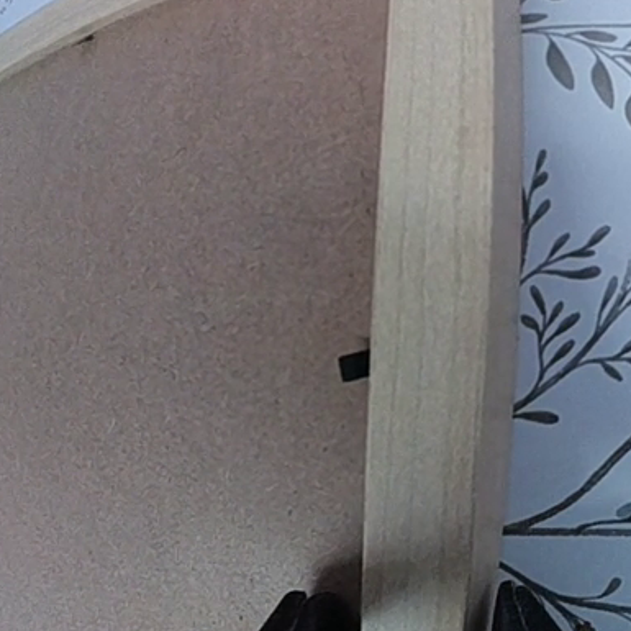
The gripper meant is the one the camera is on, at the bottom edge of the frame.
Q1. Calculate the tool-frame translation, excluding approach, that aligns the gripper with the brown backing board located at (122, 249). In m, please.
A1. left: 0.064 metres, up: 0.054 metres

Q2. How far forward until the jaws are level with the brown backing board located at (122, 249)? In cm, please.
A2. 5.0 centimetres

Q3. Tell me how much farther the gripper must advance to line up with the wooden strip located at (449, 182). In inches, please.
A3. 0.8 inches

